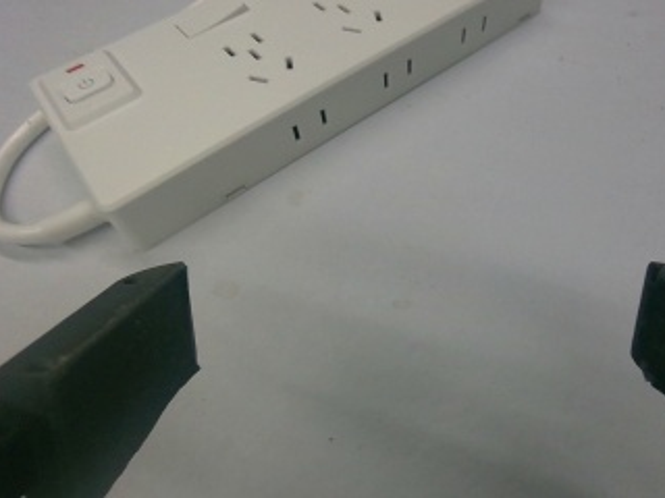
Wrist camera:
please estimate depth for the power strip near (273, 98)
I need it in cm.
Close to 16.5 cm.

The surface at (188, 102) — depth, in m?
About 0.169 m.

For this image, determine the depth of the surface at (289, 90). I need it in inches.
Close to 6.5 in.

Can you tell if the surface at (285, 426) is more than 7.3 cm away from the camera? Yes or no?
Yes.

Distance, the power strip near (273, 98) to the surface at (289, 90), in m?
Close to 0.007 m.

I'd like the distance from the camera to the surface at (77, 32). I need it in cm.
It's roughly 25.2 cm from the lens.

